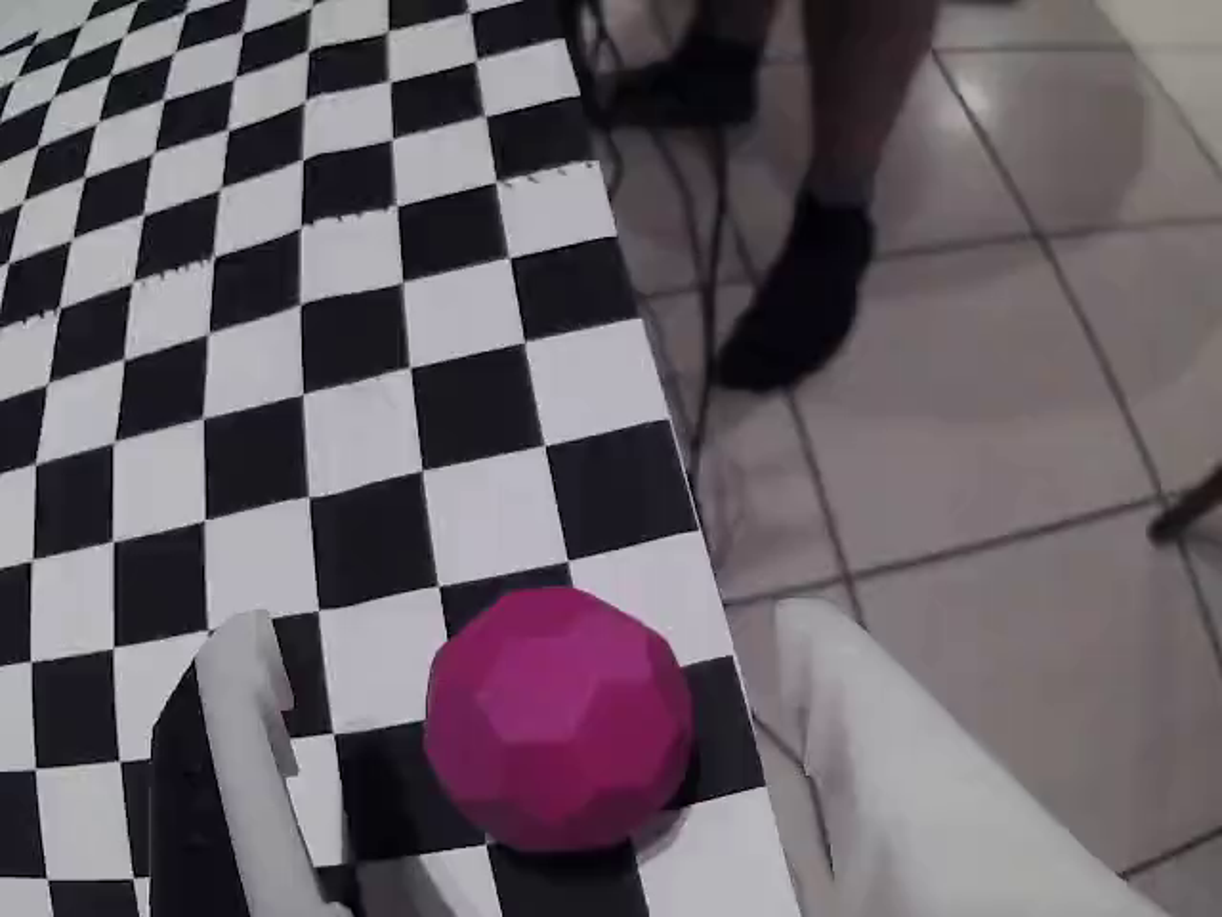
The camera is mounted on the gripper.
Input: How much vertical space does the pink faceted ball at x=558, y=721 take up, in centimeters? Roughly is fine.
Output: 3 cm
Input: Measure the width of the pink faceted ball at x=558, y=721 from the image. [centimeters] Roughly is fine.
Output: 3 cm
